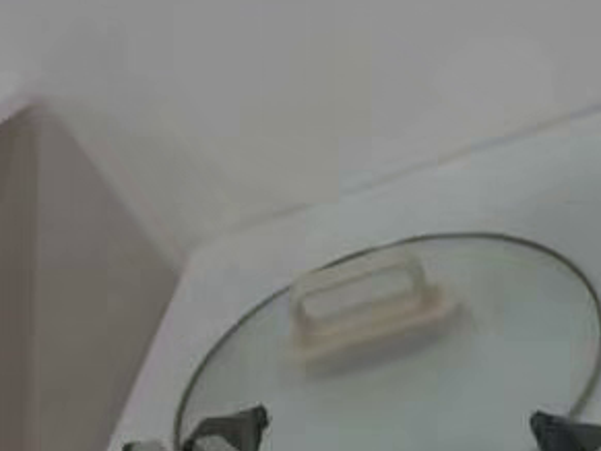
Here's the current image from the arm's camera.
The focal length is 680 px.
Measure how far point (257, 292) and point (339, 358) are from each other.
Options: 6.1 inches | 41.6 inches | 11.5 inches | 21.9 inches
6.1 inches
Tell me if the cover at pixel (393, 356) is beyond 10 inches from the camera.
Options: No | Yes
Yes
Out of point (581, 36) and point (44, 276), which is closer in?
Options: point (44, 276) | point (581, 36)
point (581, 36)
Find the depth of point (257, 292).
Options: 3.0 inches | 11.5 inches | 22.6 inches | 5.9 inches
22.6 inches
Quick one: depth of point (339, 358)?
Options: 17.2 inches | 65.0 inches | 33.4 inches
17.2 inches
